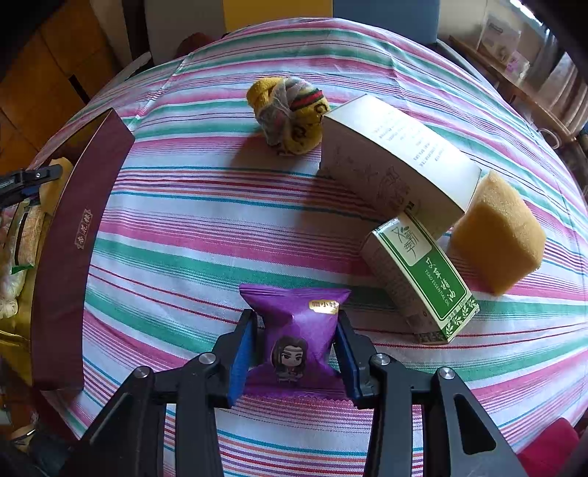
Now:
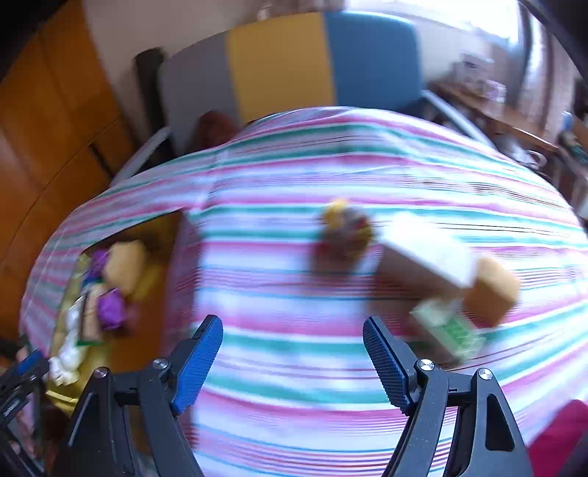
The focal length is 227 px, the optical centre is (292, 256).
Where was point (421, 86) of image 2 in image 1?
[435, 34]
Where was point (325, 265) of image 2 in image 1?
[257, 161]
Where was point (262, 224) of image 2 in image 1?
[196, 120]
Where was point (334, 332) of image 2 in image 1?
[244, 250]
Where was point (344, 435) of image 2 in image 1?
[239, 414]
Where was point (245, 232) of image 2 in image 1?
[175, 129]
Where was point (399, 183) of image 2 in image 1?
[382, 91]
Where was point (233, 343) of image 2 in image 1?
[124, 257]
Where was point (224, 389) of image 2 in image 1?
[108, 317]
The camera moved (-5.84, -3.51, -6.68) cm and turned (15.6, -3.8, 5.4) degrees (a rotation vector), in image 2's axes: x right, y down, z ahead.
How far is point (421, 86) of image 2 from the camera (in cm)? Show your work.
Match in image 1: (435, 34)
Lens distortion: too large to triangulate
Depth by eye ≈ 57.9 cm
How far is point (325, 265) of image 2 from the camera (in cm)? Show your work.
Match in image 1: (257, 161)
Lens distortion: too large to triangulate
Depth by eye ≈ 24.9 cm
